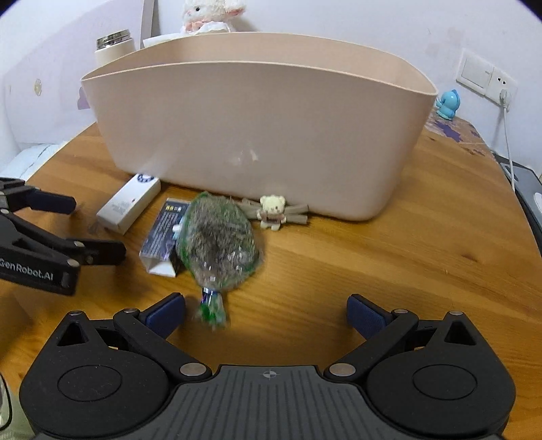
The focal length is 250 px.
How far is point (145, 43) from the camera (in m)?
0.37
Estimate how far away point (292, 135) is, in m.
0.14
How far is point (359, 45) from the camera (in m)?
0.22
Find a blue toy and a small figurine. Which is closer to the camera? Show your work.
Blue toy: pixel (449, 103), depth ~ 37.1 cm
Small figurine: pixel (271, 211), depth ~ 18.0 cm
Compare the depths: 18.0 < 37.1
Answer: small figurine
